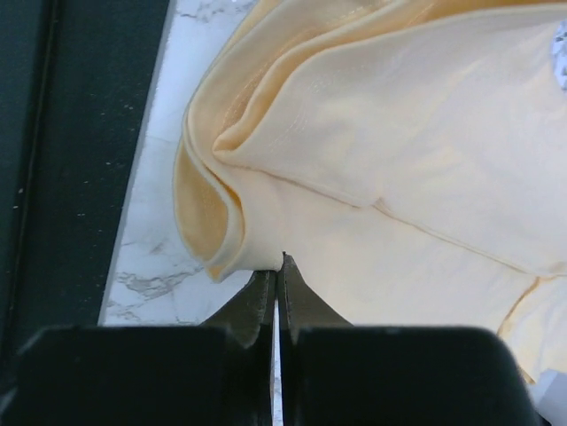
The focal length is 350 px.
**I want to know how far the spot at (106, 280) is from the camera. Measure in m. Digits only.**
0.164

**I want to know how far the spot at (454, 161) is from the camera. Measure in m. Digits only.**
0.234

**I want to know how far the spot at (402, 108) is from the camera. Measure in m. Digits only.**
0.199

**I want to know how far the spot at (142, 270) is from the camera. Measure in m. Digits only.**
0.167

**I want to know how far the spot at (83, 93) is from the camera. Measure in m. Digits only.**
0.130

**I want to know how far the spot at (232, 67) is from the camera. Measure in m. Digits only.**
0.147

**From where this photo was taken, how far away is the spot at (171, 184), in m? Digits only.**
0.158

